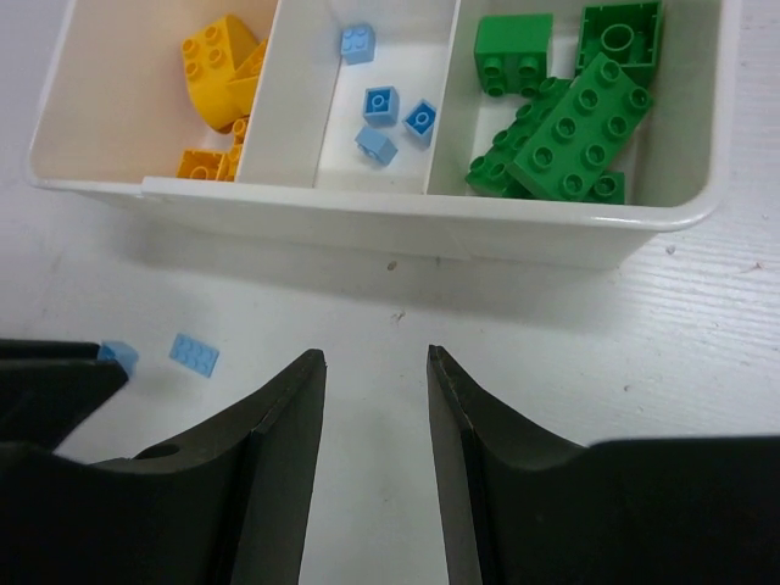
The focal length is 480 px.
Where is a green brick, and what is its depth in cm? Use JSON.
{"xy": [562, 161], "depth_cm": 19.0}
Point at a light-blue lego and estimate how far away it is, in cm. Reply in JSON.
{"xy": [380, 104], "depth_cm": 24.9}
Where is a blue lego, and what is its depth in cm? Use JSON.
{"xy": [193, 354], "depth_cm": 28.1}
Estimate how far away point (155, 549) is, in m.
0.051
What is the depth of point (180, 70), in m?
0.285
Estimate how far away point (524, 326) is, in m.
0.223
